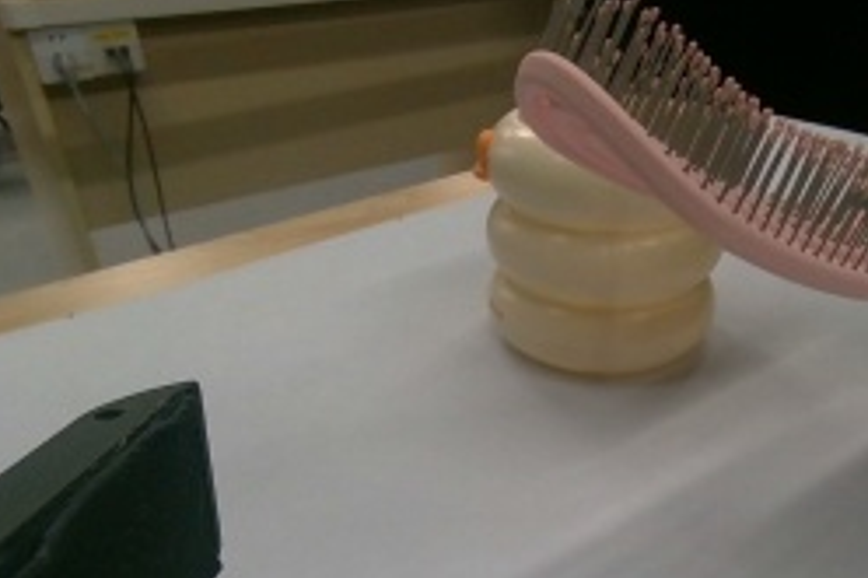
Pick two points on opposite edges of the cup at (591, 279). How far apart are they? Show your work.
True size ≈ 10.6 cm
Opposite edges: (489, 213), (694, 347)
Size in pixels = √((694 - 489)² + (347 - 213)²) = 245 px
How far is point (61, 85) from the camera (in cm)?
132.4
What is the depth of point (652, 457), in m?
0.290
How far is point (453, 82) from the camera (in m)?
1.761
